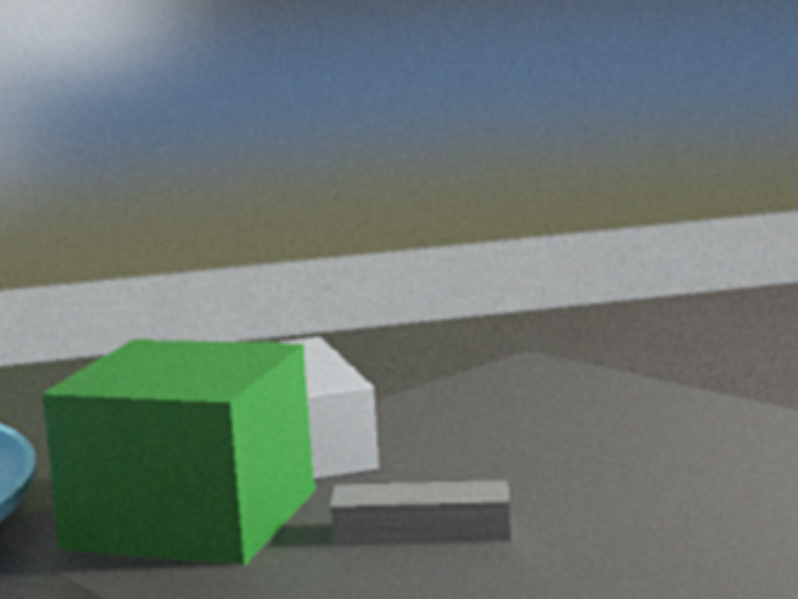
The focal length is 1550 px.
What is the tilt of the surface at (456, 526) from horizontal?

approx. 90°

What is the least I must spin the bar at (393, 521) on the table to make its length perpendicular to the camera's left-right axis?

approx. 87°

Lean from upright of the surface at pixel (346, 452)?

approx. 0°

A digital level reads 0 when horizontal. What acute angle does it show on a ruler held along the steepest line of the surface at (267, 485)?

approx. 90°

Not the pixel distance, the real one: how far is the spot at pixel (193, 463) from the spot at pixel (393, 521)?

approx. 7.6 centimetres

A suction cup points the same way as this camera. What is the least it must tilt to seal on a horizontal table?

approx. 76°

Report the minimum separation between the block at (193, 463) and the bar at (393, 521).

approx. 2.1 centimetres

